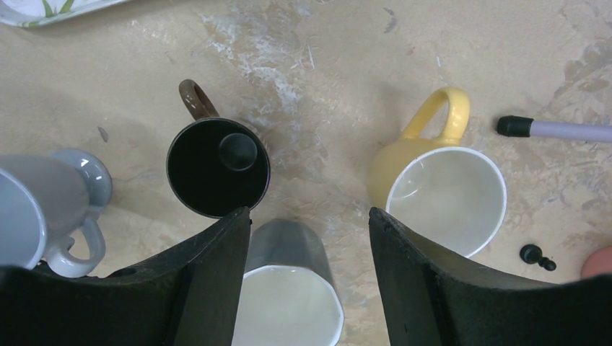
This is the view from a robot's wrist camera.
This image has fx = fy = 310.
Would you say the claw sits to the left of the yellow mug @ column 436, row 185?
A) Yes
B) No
A) Yes
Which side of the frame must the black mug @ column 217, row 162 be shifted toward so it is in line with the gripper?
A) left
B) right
B) right
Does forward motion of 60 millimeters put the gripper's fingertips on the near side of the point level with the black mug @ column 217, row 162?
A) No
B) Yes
B) Yes
